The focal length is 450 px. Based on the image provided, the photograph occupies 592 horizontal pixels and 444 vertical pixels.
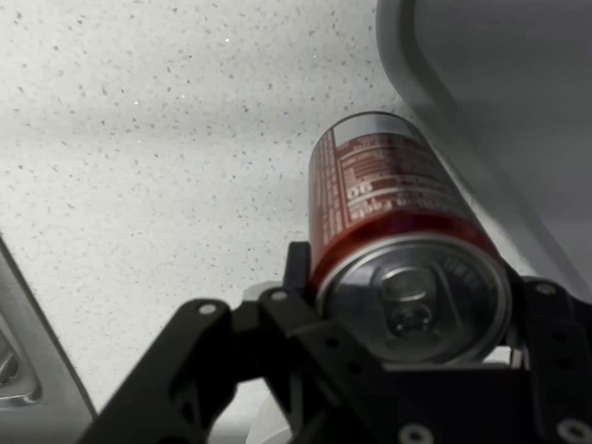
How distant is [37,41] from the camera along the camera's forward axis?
0.795 ft

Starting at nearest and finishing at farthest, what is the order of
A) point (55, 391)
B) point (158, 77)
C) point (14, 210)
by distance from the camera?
point (158, 77) → point (14, 210) → point (55, 391)

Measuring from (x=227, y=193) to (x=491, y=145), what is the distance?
167 mm

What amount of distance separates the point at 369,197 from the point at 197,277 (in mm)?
229

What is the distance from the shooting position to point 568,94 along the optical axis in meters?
0.246

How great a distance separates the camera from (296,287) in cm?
13.5

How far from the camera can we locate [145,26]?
236 millimetres

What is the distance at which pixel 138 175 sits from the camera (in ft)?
0.950

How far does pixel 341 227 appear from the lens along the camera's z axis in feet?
0.444

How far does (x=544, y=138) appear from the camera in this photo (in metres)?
0.262

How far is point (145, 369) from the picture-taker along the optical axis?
9.4 cm

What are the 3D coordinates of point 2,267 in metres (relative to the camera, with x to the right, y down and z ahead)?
(-0.217, 0.034, 0.338)

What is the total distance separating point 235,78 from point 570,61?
0.180m

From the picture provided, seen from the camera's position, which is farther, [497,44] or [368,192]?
[497,44]

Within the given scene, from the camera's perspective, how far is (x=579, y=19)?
223 mm

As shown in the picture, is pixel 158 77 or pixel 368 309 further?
pixel 158 77

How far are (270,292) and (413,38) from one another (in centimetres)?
16.9

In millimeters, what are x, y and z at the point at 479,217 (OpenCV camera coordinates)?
(123, -3, 301)

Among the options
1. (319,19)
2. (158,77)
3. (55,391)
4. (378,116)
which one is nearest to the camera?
(378,116)

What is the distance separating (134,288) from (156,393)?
280 mm

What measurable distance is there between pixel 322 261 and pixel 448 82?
16.2cm

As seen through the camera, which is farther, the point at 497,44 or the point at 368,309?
the point at 497,44

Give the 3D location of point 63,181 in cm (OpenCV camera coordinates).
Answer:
(-15.1, -2.6, 29.4)
